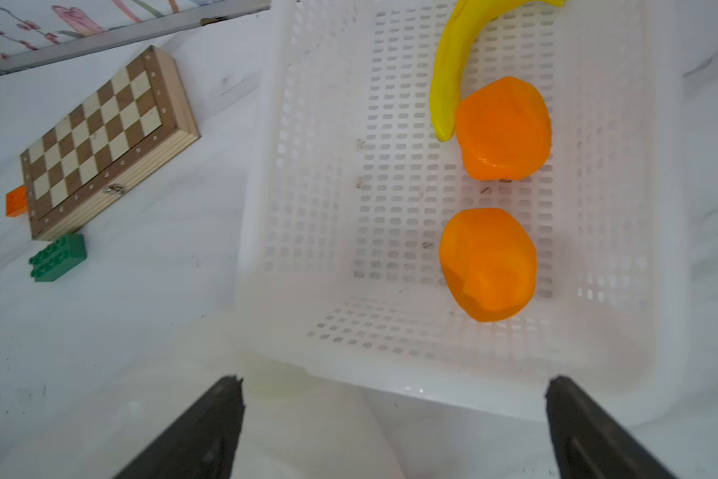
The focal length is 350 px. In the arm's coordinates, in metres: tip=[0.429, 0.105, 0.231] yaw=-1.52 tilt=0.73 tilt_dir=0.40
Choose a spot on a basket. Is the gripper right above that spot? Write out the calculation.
Basket: at (314, 172)
Going straight down, the gripper lands at: (456, 320)
Offset right in the picture ≈ -0.114 m
Offset up in the picture ≈ 0.112 m
Picture right, in the arm's axes = (cos(yaw), sin(yaw)) = (cos(-1.52), sin(-1.52)) = (0.051, -0.999)
Picture up, in the arm's axes = (-sin(yaw), cos(yaw)) = (0.999, 0.051)
Move = offset right × picture right + offset up × picture up = -0.114 × (0.051, -0.999) + 0.112 × (0.999, 0.051) = (0.106, 0.120) m
Goal = tip + move = (0.429, 0.105) + (0.106, 0.120) = (0.535, 0.225) m
Length of the move = √(0.106² + 0.120²) = 0.160 m
Lined up (within 0.02 m)? 0.160 ≥ 0.02, so no
